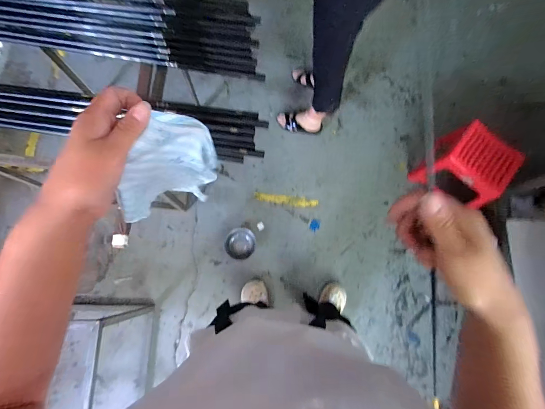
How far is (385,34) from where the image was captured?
1.667m

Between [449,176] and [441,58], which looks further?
[441,58]

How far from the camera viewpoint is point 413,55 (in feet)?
5.096

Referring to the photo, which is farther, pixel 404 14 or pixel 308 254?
pixel 404 14

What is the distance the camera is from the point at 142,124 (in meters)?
0.270

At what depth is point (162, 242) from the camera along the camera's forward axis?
1292 millimetres

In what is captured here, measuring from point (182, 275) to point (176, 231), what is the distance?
0.195 m

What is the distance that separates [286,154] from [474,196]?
0.804m

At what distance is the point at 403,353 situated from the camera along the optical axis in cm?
122.1

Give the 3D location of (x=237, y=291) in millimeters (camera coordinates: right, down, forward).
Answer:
(-156, 384, 1292)

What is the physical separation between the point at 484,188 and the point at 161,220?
1353mm

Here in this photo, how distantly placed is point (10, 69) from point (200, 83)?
87.0 cm

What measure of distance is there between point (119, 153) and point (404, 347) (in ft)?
4.434

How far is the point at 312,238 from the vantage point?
4.357 feet

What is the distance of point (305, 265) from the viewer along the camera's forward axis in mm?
1312

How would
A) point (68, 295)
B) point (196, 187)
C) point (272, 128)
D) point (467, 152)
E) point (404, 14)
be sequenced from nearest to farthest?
1. point (68, 295)
2. point (196, 187)
3. point (467, 152)
4. point (272, 128)
5. point (404, 14)

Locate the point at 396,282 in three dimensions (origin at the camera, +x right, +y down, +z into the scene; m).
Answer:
(0.545, 0.345, 1.282)

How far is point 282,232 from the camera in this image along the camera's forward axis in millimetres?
1324

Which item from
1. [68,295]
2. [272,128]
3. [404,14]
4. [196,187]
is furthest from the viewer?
[404,14]

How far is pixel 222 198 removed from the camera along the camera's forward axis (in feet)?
4.294

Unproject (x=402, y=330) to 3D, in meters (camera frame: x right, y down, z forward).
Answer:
(0.552, 0.533, 1.235)

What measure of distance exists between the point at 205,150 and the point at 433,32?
166.7 cm
